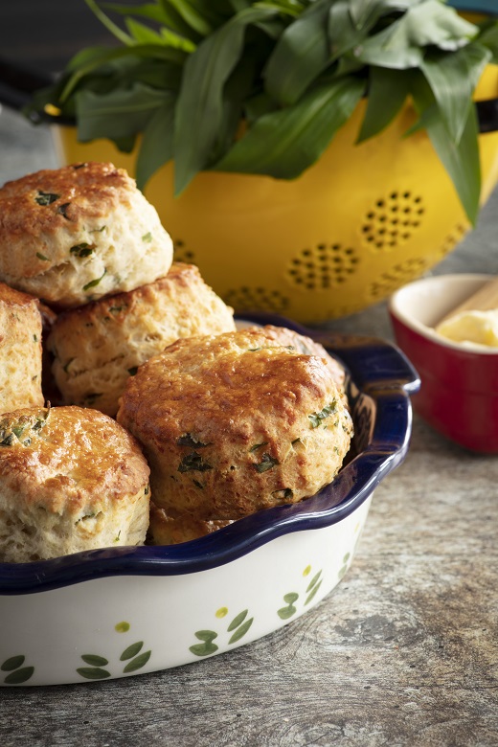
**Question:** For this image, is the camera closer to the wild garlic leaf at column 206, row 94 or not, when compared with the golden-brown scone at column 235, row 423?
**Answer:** No

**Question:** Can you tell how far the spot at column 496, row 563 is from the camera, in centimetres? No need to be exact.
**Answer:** 52 centimetres

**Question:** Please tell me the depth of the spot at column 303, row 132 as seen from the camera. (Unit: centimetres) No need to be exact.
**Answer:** 58 centimetres

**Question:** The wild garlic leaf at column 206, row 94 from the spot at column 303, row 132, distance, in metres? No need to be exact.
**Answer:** 0.05 metres

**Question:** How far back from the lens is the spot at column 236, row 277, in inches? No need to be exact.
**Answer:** 25 inches

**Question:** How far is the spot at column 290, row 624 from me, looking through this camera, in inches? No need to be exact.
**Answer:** 19 inches

